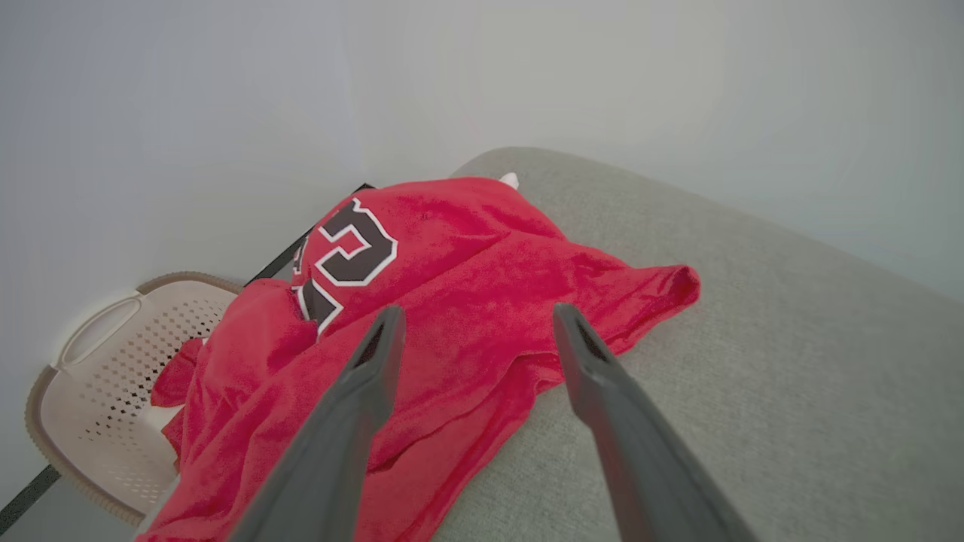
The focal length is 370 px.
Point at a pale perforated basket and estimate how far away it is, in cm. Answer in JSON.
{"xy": [98, 369], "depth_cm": 44.0}
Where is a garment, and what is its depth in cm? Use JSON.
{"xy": [467, 263], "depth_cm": 21.4}
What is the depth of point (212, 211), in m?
0.51
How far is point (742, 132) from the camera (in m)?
0.39
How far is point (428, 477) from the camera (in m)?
0.17
